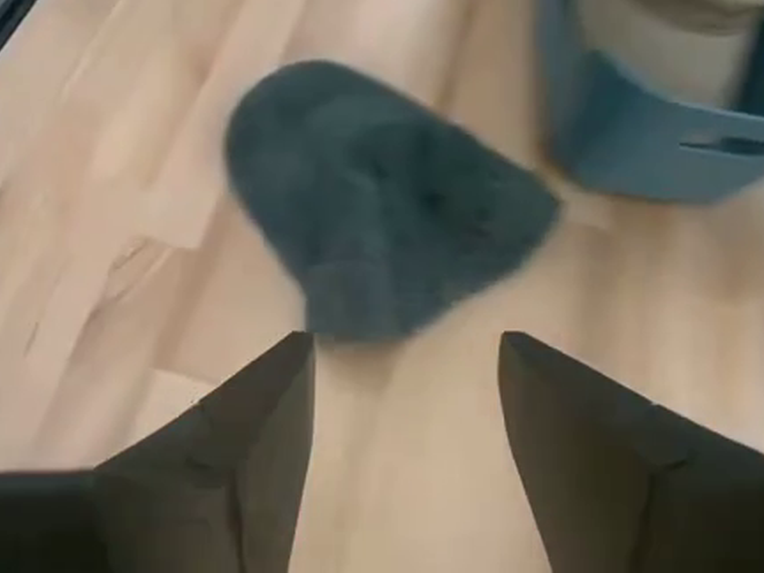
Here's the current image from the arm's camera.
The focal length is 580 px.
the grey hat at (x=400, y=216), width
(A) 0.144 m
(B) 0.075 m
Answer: (A)
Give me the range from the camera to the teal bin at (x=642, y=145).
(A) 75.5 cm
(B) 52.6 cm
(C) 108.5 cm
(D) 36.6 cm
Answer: (D)
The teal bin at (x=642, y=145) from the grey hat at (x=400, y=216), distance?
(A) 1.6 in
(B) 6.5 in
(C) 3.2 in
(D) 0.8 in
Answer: (B)
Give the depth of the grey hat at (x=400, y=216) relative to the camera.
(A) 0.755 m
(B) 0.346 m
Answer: (B)
